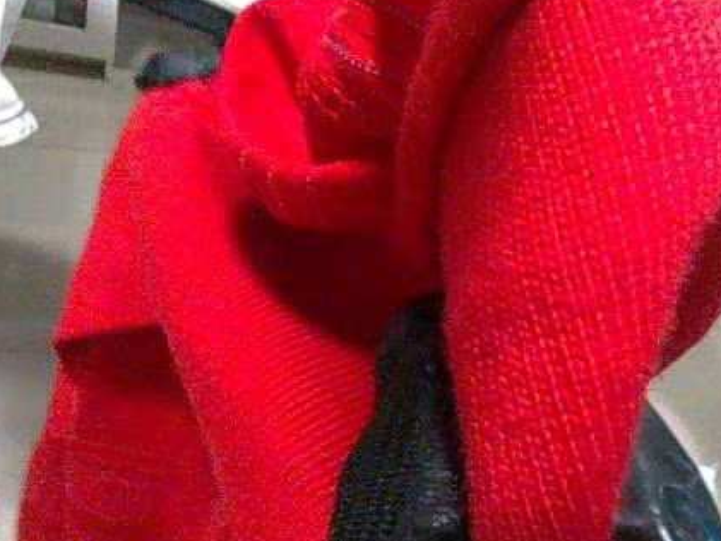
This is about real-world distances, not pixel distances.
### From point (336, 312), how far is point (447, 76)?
It's about 4.9 cm.

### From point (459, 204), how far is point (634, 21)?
It's about 2.1 cm.

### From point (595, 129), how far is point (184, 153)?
It's about 8.9 cm.

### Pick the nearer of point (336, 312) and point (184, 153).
Point (336, 312) is the nearer one.

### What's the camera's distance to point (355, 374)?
Around 9.9 cm.

